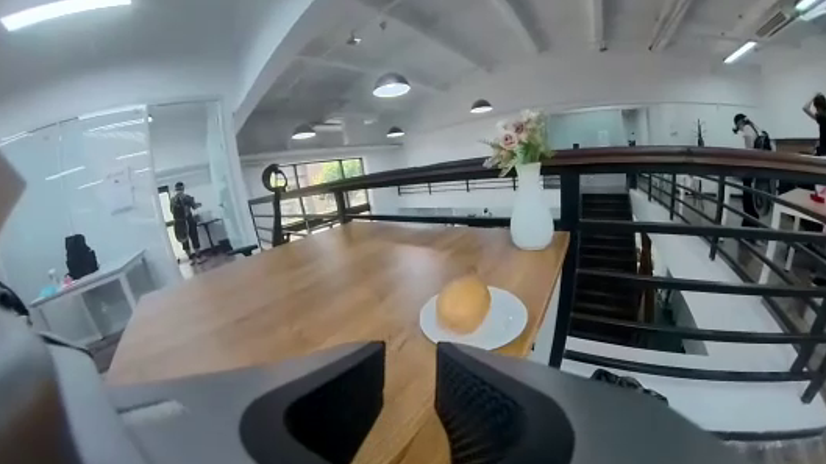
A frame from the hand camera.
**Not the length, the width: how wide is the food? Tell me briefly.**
The food: about 7.8 centimetres.

